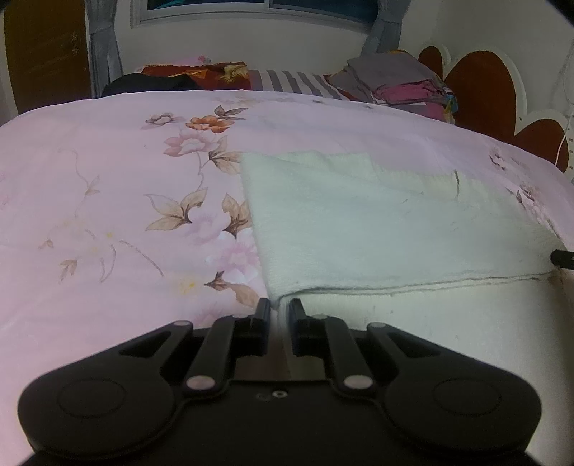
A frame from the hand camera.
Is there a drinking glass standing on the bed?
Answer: No, there is no drinking glass standing on the bed.
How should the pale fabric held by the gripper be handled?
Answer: It should be gripped gently by its edge and moved slowly so that it does not bunch up.
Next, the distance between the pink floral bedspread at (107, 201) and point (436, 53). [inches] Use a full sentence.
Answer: Measured point to point, the pink floral bedspread at (107, 201) and point (436, 53) are 78 inches apart.
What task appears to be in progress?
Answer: Folding a piece of fabric
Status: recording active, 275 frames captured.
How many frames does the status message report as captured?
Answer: The status message reports 275 frames captured.
